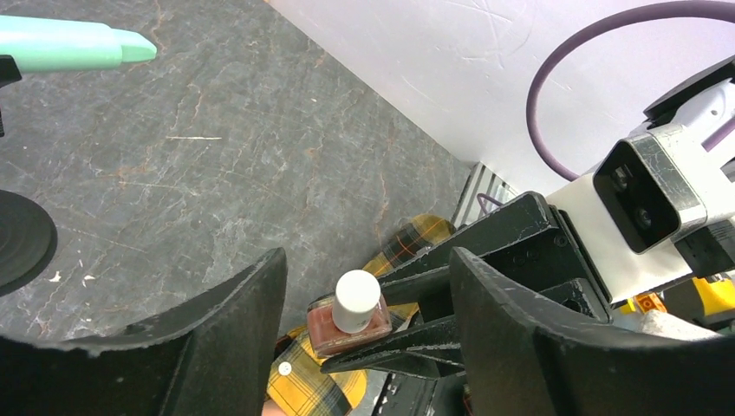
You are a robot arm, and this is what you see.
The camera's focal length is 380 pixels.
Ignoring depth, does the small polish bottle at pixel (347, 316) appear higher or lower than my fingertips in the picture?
Lower.
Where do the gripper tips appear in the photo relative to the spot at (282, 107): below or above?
Below.
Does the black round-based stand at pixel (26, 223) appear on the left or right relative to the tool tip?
Left.
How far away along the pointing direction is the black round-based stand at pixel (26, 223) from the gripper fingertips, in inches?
5.3 in.
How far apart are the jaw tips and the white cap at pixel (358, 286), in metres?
0.021 m.
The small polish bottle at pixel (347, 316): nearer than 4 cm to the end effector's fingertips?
Yes.
